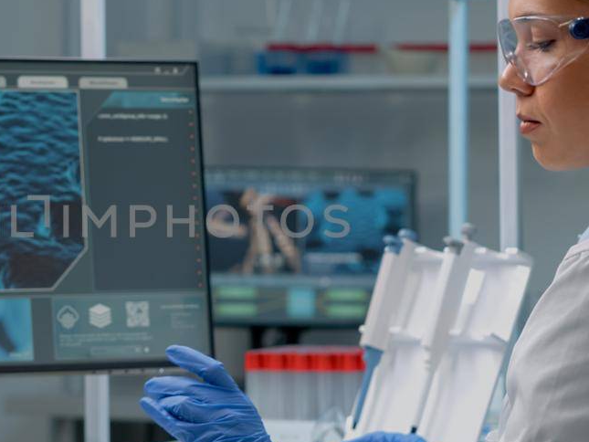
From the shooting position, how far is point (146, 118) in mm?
2030

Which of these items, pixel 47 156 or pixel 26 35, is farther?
pixel 26 35

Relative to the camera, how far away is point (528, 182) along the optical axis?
412 centimetres

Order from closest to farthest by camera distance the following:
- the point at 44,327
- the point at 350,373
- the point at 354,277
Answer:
the point at 44,327, the point at 350,373, the point at 354,277

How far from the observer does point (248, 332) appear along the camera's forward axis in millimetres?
4310

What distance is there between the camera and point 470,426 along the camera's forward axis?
2032mm

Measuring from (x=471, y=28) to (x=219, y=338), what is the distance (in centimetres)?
111

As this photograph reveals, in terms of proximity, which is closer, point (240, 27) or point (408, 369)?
point (408, 369)

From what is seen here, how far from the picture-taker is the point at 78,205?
198cm

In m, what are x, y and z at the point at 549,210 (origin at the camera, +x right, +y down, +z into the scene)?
(0.58, -0.02, 3.76)

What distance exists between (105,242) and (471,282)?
1.59 ft

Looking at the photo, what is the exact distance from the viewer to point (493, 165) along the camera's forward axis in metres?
4.34

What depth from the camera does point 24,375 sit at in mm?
1861

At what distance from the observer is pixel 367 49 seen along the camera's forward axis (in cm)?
448

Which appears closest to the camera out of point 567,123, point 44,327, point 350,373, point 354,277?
point 567,123

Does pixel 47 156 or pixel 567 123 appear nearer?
pixel 567 123

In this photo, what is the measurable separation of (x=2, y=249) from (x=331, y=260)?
2407mm

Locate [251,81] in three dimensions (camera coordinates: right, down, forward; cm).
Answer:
(-12, -38, 445)

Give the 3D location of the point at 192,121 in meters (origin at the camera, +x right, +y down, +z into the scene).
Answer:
(-0.13, -0.13, 2.06)

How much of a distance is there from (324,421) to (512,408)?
3.32ft

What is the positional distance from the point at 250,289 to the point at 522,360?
293 centimetres

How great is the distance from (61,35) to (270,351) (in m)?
2.40

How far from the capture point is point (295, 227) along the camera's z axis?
238 cm
